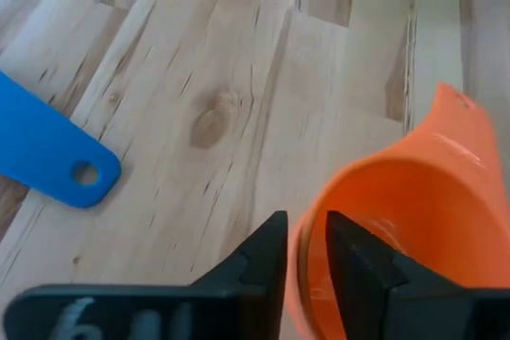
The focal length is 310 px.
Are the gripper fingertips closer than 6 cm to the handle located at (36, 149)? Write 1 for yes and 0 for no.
0
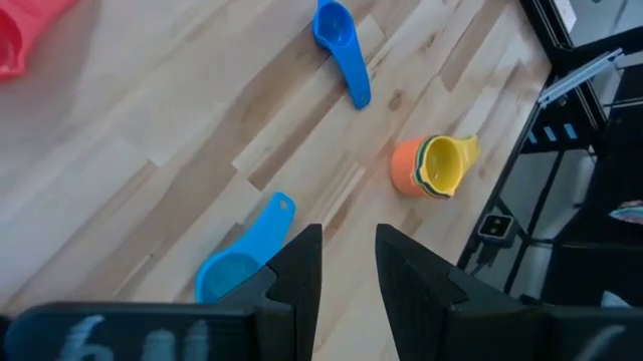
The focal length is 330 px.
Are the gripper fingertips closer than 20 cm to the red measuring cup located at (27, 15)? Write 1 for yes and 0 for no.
0
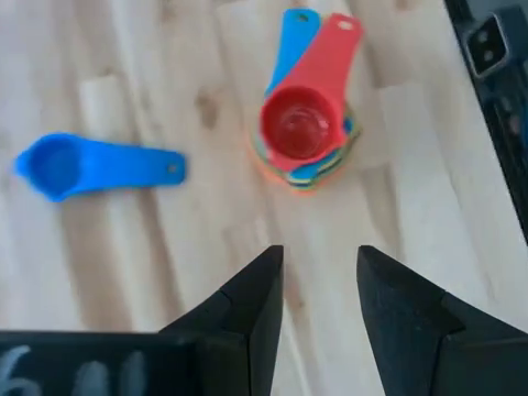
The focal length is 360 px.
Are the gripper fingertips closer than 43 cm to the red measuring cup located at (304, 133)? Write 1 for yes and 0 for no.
1
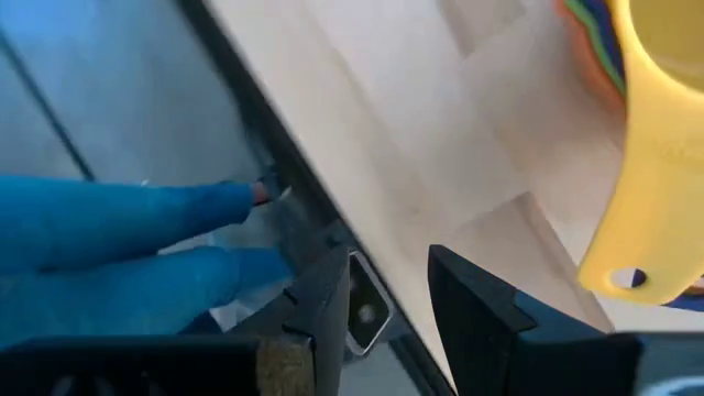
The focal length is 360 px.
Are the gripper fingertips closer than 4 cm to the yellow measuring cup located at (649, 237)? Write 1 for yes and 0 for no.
0
